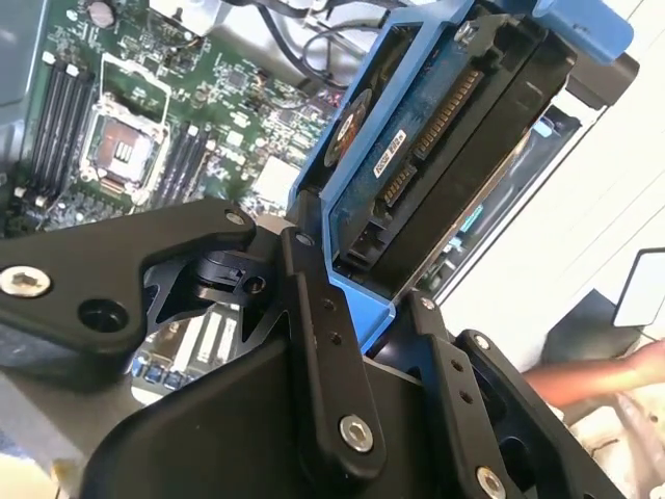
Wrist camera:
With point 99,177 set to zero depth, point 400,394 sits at -34.6 cm.
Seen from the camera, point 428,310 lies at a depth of 11.9 cm.
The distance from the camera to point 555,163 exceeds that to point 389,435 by 22.0 cm.
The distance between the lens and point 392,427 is 7.6 cm.
